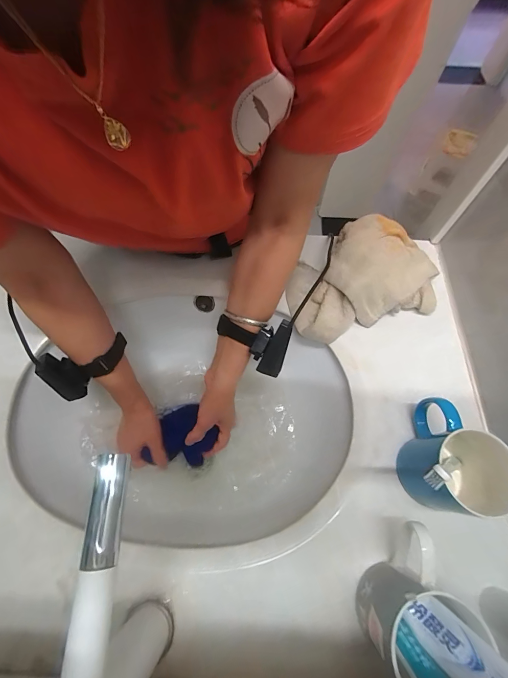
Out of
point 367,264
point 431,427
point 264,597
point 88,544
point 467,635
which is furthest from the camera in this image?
point 367,264

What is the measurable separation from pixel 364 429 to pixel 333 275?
22.1cm

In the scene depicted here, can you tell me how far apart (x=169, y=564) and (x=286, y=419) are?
0.257 metres

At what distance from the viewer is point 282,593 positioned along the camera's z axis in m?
0.325

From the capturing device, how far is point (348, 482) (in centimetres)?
37.1

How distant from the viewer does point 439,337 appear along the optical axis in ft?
1.510

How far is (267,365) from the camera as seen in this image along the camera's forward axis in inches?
15.01

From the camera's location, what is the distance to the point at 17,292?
0.320 m

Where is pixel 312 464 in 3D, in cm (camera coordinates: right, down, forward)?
(9.1, 19.6, 46.6)

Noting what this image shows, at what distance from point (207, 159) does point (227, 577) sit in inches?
16.27

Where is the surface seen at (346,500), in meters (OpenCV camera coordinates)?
(0.112, 0.195, 0.360)

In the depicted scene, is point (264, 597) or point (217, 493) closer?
point (264, 597)

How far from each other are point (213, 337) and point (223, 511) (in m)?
0.287

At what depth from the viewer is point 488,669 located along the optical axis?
0.229 metres

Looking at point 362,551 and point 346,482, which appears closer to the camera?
point 362,551

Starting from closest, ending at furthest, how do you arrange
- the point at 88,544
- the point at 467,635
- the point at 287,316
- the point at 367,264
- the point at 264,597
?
the point at 88,544, the point at 467,635, the point at 264,597, the point at 367,264, the point at 287,316

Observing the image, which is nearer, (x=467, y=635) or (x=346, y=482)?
(x=467, y=635)

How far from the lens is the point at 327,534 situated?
1.131 feet

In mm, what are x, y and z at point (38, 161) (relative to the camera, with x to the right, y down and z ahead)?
(-127, -104, 176)

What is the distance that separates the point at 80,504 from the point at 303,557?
0.334 m

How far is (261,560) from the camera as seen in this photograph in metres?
0.341

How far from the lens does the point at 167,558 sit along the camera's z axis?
348 millimetres

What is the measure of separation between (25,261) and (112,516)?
0.255 meters
